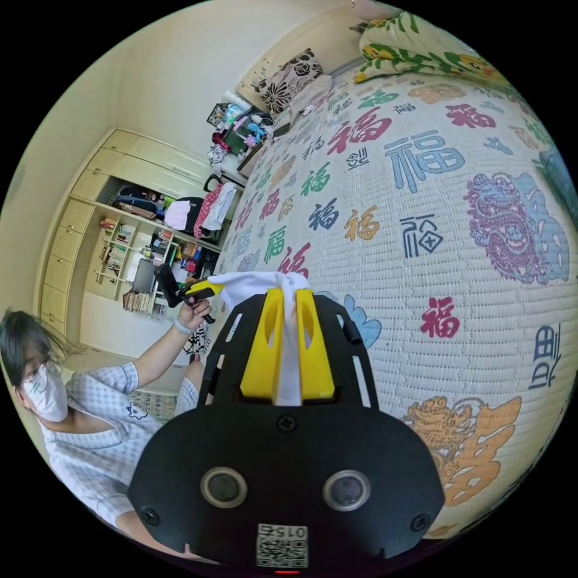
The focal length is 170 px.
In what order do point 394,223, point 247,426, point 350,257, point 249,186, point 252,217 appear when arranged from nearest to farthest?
point 247,426
point 394,223
point 350,257
point 252,217
point 249,186

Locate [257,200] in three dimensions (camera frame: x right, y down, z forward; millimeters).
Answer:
(-157, -440, 720)

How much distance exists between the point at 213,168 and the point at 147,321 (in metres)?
2.326

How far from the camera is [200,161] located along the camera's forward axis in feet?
6.080

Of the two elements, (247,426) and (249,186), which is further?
(249,186)

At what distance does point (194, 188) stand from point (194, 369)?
7.923ft

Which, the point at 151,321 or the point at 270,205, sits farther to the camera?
the point at 151,321

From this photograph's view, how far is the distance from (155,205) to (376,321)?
2749 millimetres

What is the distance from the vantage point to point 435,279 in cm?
15.4

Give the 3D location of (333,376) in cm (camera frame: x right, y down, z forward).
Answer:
(1.7, 3.4, 6.4)

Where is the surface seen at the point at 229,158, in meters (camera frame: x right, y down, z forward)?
(-0.707, -1.554, 1.501)

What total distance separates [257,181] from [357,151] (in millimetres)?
720

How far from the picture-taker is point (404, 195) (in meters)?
0.197

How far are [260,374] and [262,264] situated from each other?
0.435 m

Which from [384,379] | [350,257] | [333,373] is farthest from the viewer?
[350,257]

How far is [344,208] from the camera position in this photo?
28.5cm

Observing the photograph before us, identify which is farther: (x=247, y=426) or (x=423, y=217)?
(x=423, y=217)

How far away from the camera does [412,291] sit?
174 millimetres

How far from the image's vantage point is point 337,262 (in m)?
0.273

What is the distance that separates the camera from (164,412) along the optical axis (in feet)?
3.932

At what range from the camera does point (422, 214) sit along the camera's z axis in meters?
0.174

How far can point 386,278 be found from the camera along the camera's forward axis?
204mm

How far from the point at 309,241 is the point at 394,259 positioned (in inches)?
7.24
